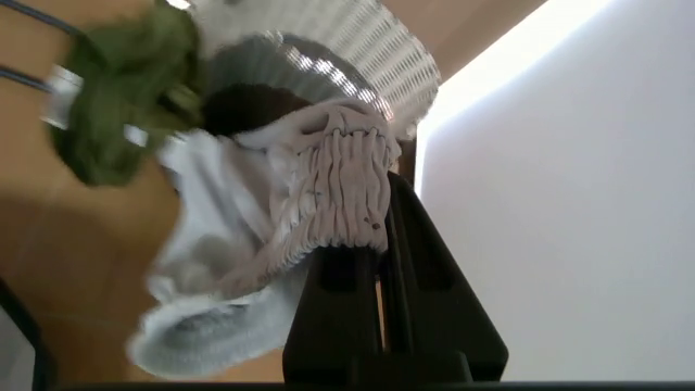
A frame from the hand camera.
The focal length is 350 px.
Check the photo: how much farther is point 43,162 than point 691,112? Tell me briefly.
5.8 in, approximately.

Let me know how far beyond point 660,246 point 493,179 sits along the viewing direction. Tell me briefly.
10.5 in behind.

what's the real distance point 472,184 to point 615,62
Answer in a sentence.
I'd say 13.3 in.

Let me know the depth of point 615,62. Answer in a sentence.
The depth is 23.5 in.

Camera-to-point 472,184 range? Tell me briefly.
31.7 in or so.

